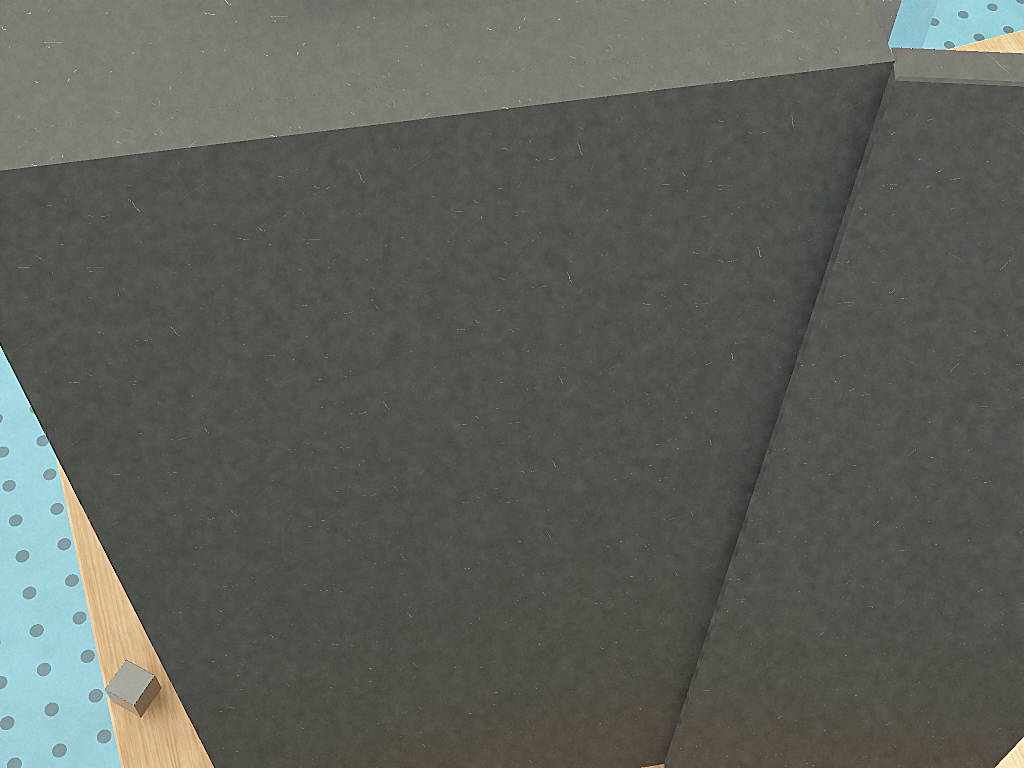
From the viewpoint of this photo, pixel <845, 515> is 713 mm away.
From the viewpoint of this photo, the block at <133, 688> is 1066 mm away.
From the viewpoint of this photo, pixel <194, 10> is 473 mm away.
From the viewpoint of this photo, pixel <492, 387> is 589 mm away.
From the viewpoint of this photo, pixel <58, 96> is 454 mm away.
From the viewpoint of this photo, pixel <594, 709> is 941 mm away.
